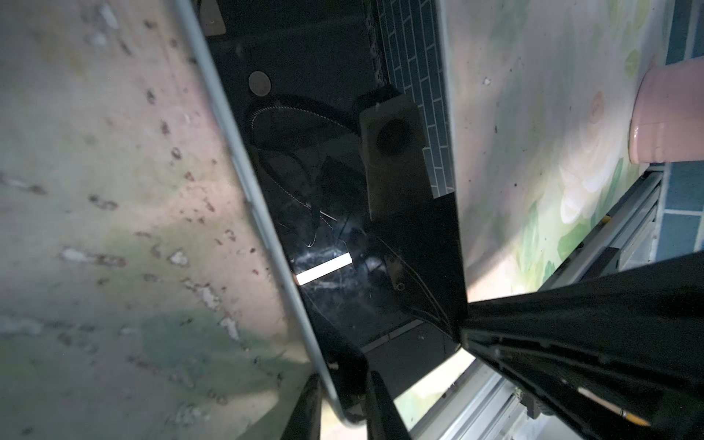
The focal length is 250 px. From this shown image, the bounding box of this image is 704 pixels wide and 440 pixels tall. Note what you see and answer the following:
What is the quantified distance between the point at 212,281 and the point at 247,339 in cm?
2.1

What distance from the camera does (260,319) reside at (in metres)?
0.080

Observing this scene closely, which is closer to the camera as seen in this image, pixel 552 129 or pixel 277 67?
pixel 277 67

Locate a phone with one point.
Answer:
(343,191)

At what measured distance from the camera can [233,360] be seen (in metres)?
0.078

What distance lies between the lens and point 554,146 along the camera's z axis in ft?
0.558

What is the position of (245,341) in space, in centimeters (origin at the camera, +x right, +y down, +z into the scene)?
(-3.1, 3.0, 7.9)

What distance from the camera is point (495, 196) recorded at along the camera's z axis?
14.1 cm

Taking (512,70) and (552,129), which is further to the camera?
(552,129)

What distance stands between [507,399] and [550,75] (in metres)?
0.217

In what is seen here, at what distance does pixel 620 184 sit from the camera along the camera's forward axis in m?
0.266

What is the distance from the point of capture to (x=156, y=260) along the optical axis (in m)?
0.063

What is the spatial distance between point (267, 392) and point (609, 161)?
1.111 feet

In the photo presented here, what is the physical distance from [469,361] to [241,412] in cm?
13.7

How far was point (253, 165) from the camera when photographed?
7.1cm

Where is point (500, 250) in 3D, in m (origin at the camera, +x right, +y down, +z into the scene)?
(0.099, 0.006, 0.154)

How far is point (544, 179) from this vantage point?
0.170 m

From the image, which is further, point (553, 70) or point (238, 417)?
point (553, 70)
